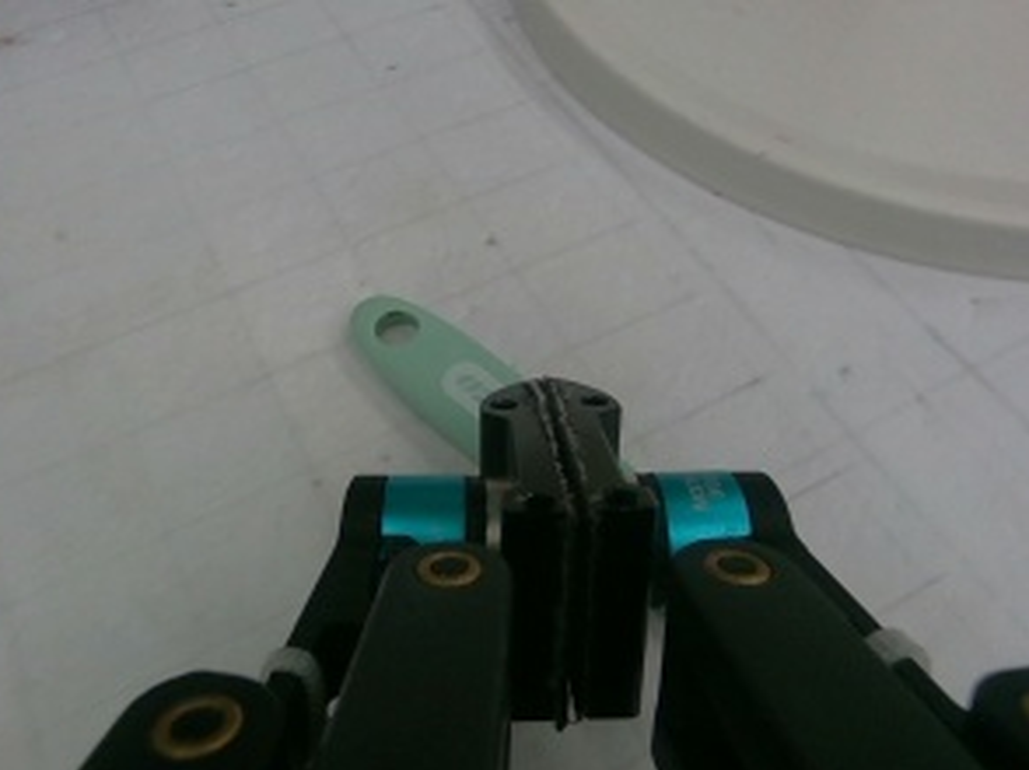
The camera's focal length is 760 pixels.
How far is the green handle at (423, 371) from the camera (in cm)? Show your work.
True size ≈ 1.6 cm
Endpoints: (403, 400), (454, 328)
Apparent size = √((454 − 403)² + (400 − 328)²) = 88 px
Distance from the camera = focal length × true size / apparent size = 760 × 1.6 / 88 = 13.8 cm
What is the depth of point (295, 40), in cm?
17.2
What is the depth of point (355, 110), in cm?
16.0
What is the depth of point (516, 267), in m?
0.137
